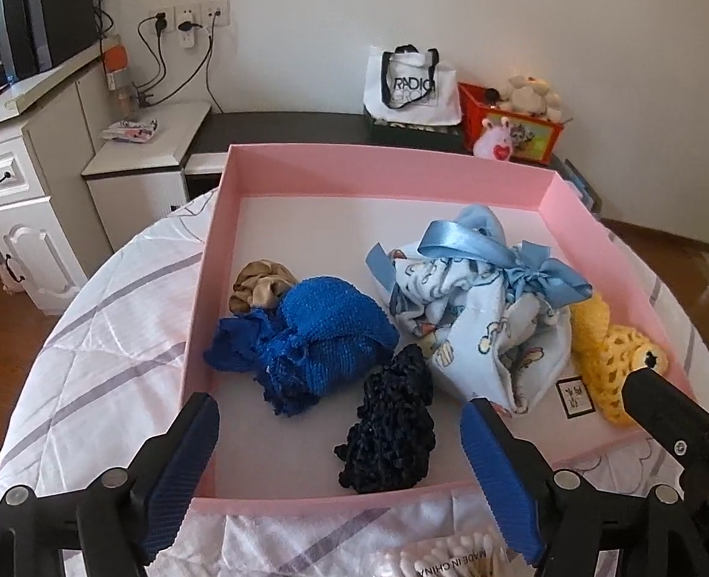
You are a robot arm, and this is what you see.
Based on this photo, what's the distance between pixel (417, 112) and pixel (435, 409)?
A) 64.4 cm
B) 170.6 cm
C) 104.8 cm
C)
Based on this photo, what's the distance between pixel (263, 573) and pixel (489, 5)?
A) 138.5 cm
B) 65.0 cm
A)
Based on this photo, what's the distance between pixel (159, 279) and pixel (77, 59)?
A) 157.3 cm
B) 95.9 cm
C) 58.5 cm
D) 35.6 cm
B)
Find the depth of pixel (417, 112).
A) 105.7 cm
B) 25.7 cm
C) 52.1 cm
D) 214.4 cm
A)
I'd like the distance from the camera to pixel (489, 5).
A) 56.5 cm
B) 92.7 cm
B)
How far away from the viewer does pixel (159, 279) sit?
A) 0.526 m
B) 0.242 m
B)
